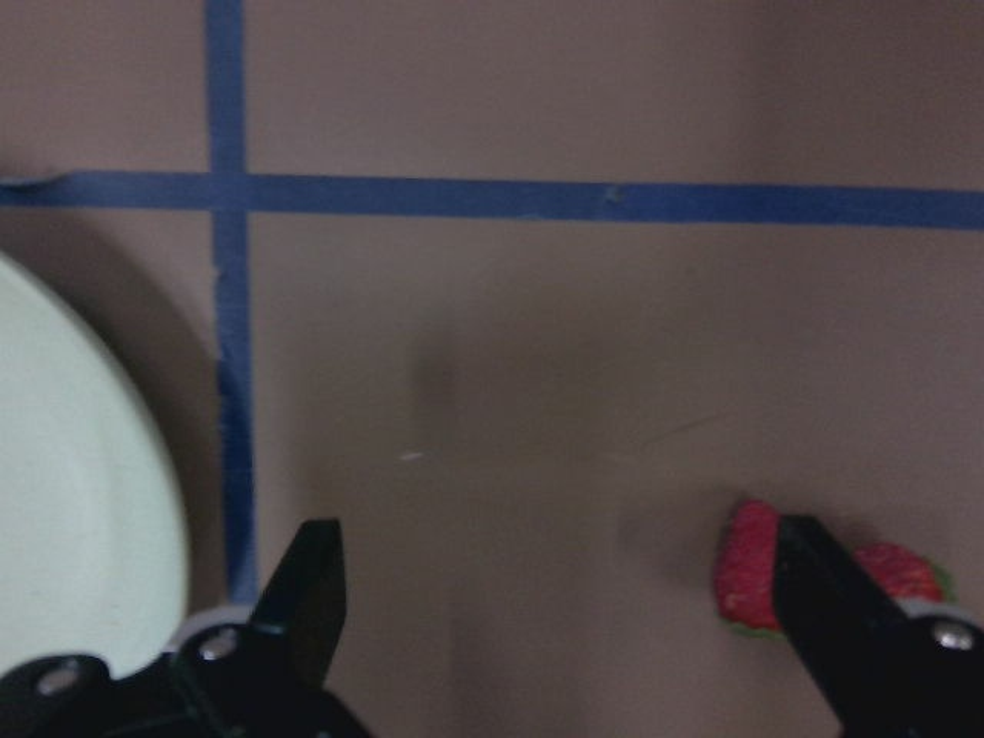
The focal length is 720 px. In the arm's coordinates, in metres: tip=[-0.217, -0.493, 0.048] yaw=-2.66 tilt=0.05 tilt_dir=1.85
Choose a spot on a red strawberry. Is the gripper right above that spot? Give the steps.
Red strawberry: at (743, 572)
Going straight down, the gripper lands at: (550, 460)
Offset right in the picture ≈ 0.051 m
Offset up in the picture ≈ -0.024 m
Picture right, in the arm's axes = (cos(yaw), sin(yaw)) = (cos(-2.66), sin(-2.66)) = (-0.886, -0.463)
Picture up, in the arm's axes = (-sin(yaw), cos(yaw)) = (0.463, -0.886)
Move = offset right × picture right + offset up × picture up = 0.051 × (-0.886, -0.463) + (-0.024) × (0.463, -0.886) = (-0.056, -0.002) m
Goal = tip + move = (-0.217, -0.493) + (-0.056, -0.002) = (-0.273, -0.495) m
Distance to move = √((-0.056)² + (-0.002)²) = 0.056 m
Lined up (within 0.02 m)? 0.056 ≥ 0.02, so no
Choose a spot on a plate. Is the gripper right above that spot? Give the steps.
Plate: at (94, 541)
Going straight down, the gripper lands at: (550, 460)
Offset right in the picture ≈ -0.131 m
Offset up in the picture ≈ -0.022 m
Picture right, in the arm's axes = (cos(yaw), sin(yaw)) = (cos(-2.66), sin(-2.66)) = (-0.886, -0.463)
Picture up, in the arm's axes = (-sin(yaw), cos(yaw)) = (0.463, -0.886)
Move = offset right × picture right + offset up × picture up = -0.131 × (-0.886, -0.463) + (-0.022) × (0.463, -0.886) = (0.106, 0.080) m
Goal = tip + move = (-0.217, -0.493) + (0.106, 0.080) = (-0.111, -0.413) m
Distance to move = √(0.106² + 0.080²) = 0.133 m
Lined up (within 0.02 m)? 0.133 ≥ 0.02, so no
